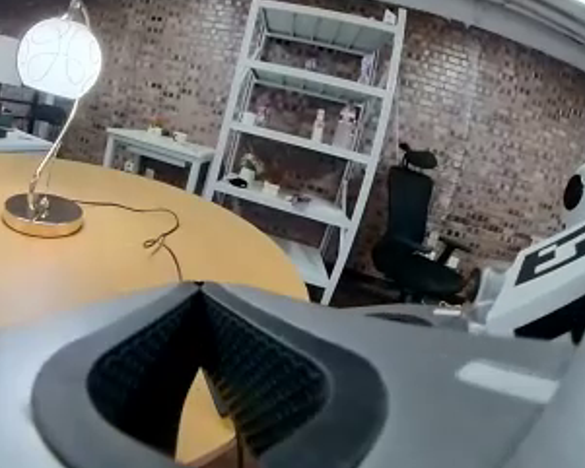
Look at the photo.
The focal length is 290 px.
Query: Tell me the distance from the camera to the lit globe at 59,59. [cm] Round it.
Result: 25
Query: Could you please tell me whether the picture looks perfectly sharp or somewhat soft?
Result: The picture looks somewhat soft, with fine details slightly blurred.
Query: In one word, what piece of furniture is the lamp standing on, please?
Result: Table
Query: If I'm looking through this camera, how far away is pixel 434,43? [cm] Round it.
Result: 215
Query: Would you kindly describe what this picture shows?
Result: A dark gripper is in the foreground beside a rounded wooden table with a lit globe lamp, with a pale shelving unit, a black office chair and a brick wall behind.
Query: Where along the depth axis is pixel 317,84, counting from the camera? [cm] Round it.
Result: 180
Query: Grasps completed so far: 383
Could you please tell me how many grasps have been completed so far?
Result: So far, 383 grasps have been completed.
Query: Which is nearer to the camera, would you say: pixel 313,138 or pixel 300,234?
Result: pixel 313,138
